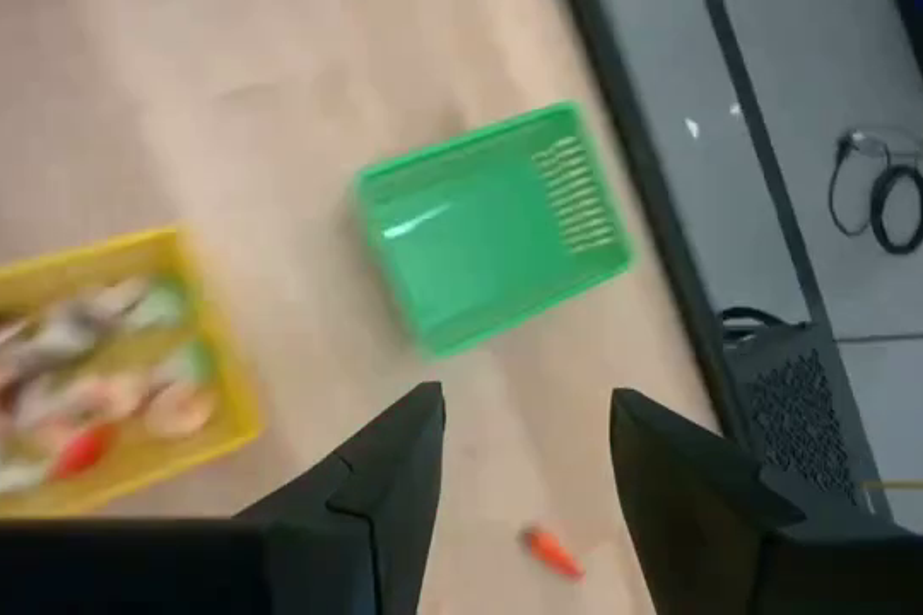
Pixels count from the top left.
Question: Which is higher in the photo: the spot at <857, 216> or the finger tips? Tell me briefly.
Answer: In the photo, the spot at <857, 216> appears higher than the finger tips.

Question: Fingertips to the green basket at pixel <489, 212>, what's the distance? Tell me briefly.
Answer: Distance is 28.4 cm.

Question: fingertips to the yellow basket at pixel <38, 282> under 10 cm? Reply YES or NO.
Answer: NO.

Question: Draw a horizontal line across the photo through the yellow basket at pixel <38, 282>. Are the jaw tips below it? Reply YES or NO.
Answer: YES.

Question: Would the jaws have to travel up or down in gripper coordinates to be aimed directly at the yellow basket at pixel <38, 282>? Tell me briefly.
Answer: Move the gripper down.

